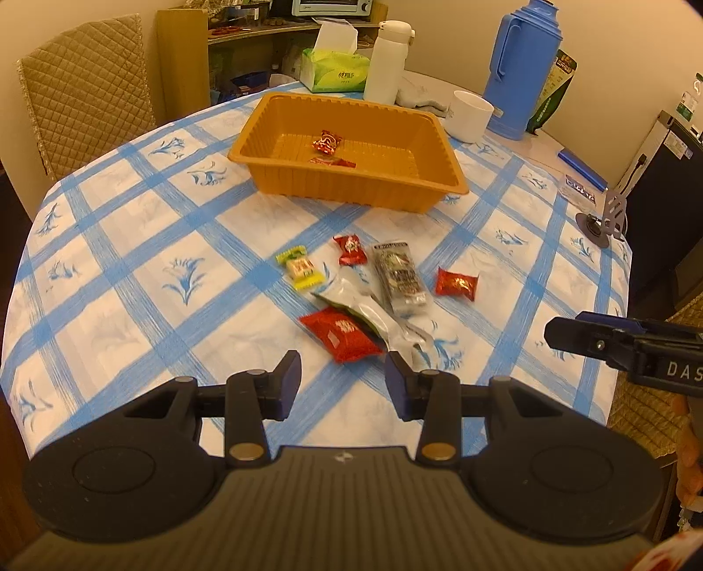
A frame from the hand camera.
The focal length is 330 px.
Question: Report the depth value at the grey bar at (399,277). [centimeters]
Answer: Its depth is about 31.5 centimeters.

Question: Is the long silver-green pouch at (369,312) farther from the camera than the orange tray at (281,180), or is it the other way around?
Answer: The more distant is the orange tray.

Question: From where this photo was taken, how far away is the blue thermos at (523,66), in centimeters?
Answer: Approximately 51.3 centimeters.

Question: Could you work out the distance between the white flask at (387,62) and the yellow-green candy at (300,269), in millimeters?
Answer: Just about 482 millimeters.

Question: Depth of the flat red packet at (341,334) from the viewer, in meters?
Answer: It's 0.260 meters away.

